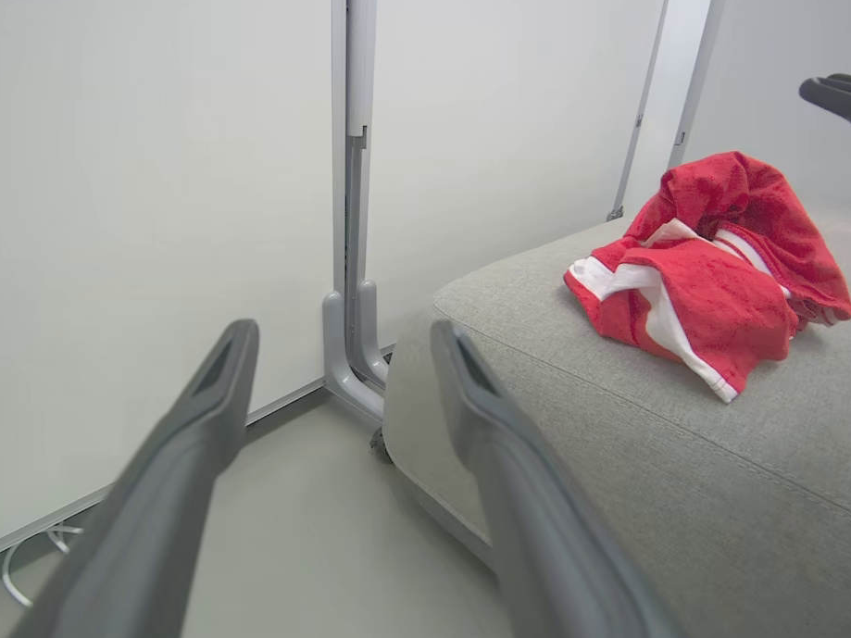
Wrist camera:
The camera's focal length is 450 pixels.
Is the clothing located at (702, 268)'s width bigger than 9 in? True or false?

False

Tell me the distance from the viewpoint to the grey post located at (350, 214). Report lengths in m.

0.749 m

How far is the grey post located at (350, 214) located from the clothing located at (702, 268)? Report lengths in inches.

19.8 in

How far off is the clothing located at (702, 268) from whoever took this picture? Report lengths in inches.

13.8 in

